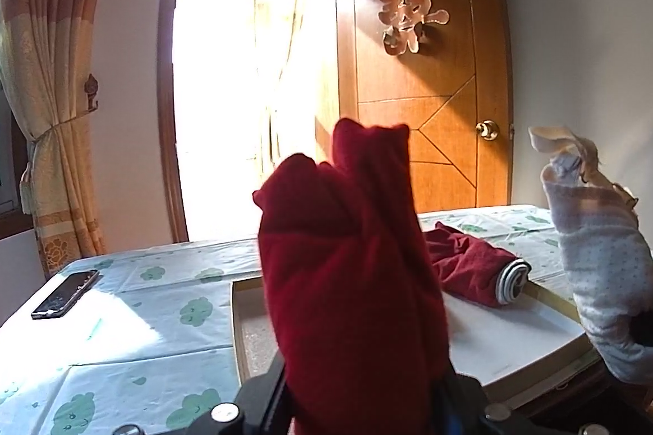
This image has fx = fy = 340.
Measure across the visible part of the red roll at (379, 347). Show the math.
Actual size ≈ 4.7 cm
Edge pixels: (283, 360), (449, 338)
Apparent size = √((449 - 283)² + (360 - 338)²) = 167 px
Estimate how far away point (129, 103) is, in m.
0.833
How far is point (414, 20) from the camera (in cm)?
100.8
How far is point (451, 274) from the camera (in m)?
0.380
